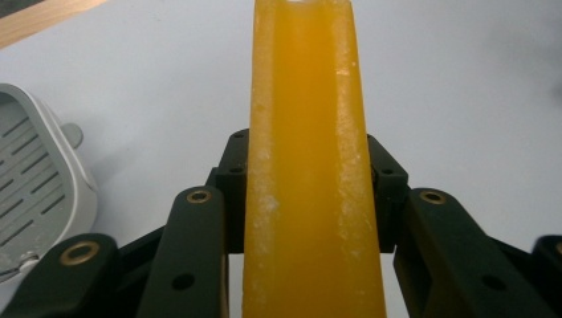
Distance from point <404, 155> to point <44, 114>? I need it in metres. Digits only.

0.275

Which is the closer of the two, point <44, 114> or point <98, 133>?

point <44, 114>

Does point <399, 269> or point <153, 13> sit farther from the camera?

point <153, 13>

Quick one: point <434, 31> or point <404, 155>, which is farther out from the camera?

point <434, 31>

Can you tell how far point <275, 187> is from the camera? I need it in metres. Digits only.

0.075

